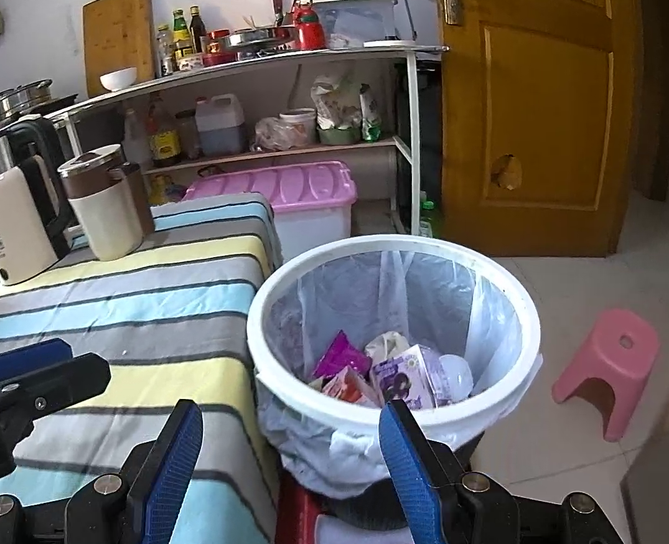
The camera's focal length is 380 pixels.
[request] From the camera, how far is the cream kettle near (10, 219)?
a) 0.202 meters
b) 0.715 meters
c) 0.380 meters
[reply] c
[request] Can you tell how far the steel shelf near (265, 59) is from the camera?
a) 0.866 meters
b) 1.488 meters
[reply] a
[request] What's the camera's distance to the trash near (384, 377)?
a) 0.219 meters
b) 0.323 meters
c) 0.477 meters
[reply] b
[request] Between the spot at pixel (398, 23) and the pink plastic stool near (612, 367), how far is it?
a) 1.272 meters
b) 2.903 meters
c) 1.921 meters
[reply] a
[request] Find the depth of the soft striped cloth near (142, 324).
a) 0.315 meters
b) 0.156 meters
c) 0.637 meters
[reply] a
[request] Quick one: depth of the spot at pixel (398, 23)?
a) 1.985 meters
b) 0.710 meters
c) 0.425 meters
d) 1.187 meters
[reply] d
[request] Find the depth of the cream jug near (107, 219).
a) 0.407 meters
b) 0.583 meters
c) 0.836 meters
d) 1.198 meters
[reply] a
